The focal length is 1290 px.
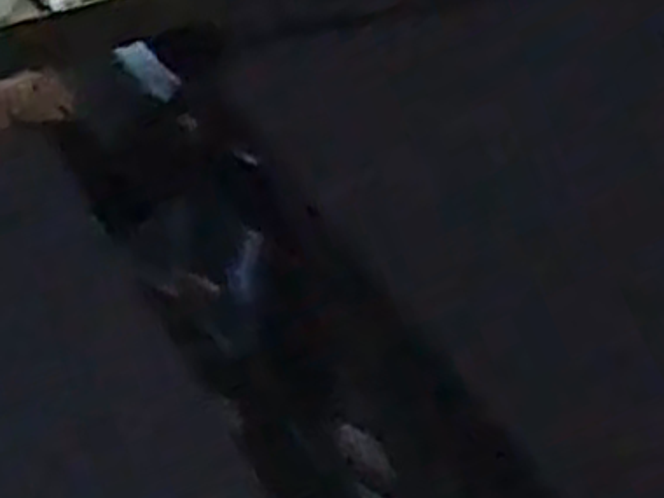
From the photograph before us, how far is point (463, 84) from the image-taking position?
3.847ft

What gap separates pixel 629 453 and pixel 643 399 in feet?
0.16

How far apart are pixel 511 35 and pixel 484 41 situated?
23 millimetres

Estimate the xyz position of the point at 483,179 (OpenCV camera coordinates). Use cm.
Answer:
(13.3, -6.3, 117.2)

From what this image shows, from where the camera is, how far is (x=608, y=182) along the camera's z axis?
1142 mm

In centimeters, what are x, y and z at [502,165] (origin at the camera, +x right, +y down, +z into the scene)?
(14.9, -7.5, 116.9)

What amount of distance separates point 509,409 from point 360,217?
222 mm

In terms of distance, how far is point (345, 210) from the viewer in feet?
4.03

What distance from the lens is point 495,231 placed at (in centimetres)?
118.2

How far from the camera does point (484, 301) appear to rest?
3.959 feet

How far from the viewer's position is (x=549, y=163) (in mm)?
1156

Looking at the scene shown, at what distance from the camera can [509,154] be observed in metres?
1.17

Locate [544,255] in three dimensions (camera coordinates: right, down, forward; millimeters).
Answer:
(186, 6, 1175)

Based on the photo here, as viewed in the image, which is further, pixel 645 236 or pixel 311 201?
pixel 311 201

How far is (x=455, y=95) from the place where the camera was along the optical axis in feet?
3.86

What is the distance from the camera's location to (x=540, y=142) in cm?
115.8

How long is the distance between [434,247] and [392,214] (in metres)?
0.05

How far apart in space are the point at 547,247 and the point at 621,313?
0.08 meters

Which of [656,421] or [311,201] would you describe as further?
[311,201]

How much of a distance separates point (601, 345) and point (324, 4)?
0.39m
